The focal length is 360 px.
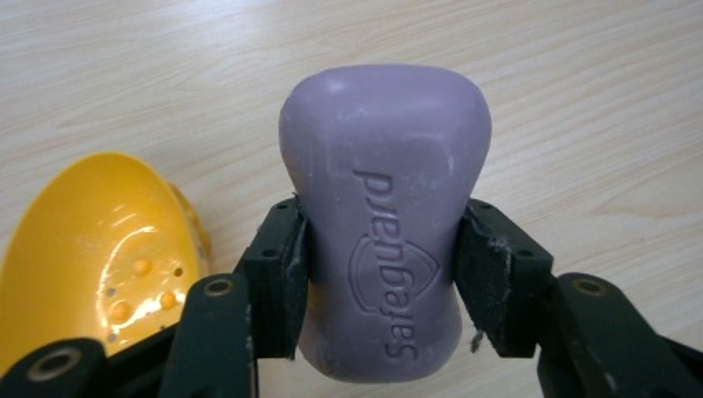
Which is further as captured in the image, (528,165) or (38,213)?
(528,165)

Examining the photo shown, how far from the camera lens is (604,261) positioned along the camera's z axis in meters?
0.20

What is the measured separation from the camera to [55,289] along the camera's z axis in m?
0.15

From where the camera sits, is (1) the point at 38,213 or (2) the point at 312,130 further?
(1) the point at 38,213

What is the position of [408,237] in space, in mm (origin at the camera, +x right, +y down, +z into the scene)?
(13, 9, 83)

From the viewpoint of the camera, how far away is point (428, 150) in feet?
0.25

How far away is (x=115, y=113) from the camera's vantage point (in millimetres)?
227

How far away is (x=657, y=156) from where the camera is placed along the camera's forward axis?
0.22 meters

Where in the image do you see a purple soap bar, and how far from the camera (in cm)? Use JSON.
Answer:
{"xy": [382, 219], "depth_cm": 8.2}

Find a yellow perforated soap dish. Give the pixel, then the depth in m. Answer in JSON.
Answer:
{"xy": [92, 249], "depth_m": 0.164}

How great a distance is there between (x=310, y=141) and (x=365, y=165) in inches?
0.51

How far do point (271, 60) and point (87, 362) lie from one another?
223mm

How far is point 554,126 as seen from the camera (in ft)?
0.75

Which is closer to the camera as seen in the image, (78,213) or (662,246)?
(78,213)

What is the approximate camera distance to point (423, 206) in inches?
3.21

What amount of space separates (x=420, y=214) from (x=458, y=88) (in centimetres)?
2.9

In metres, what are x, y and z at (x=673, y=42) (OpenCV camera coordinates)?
(0.227, -0.111, 0.252)

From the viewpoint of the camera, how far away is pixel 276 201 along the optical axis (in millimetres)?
207
